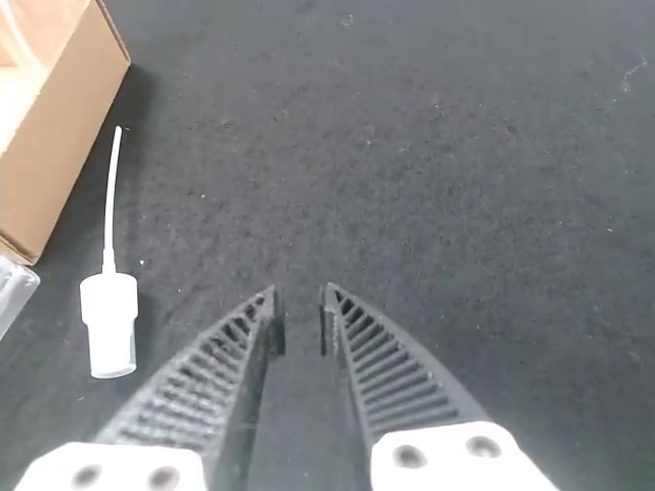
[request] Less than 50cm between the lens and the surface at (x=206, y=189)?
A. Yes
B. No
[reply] A. Yes
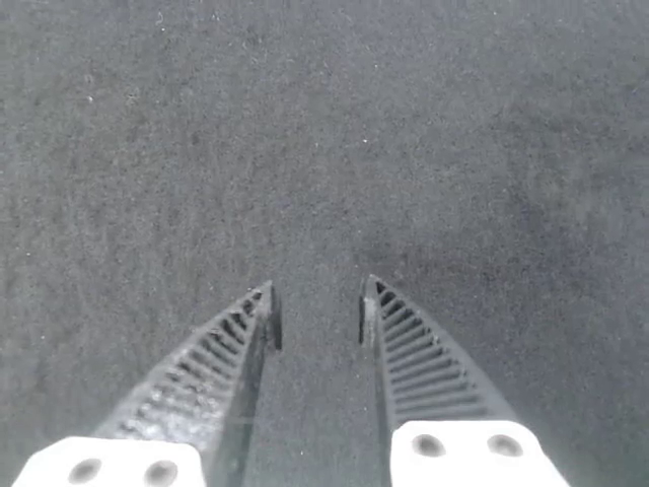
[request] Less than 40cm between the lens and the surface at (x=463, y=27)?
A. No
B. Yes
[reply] B. Yes
